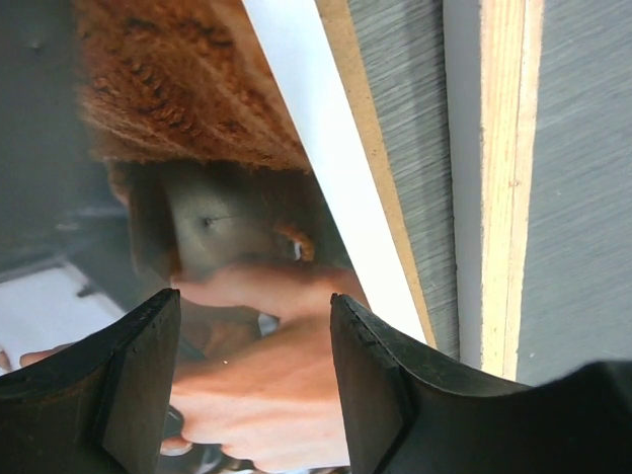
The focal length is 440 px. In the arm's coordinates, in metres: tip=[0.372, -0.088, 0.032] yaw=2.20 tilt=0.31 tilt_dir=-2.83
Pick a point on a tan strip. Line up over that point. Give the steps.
Tan strip: at (361, 105)
Where the gripper would land: (251, 278)
Gap right in the image ≈ 0.032 m
Gap up in the image ≈ 0.062 m
Image right, in the arm's axes = (cos(yaw), sin(yaw)) = (cos(2.20), sin(2.20)) = (-0.589, 0.808)
Image up, in the arm's axes = (-sin(yaw), cos(yaw)) = (-0.808, -0.589)
Move = gap right × image right + gap up × image up = 0.032 × (-0.589, 0.808) + 0.062 × (-0.808, -0.589) = (-0.069, -0.011) m
Goal = tip + move = (0.372, -0.088) + (-0.069, -0.011) = (0.303, -0.099) m
Distance to move = √((-0.069)² + (-0.011)²) = 0.070 m
Lined up before the move (within 0.02 m)? 0.070 ≥ 0.02, so no
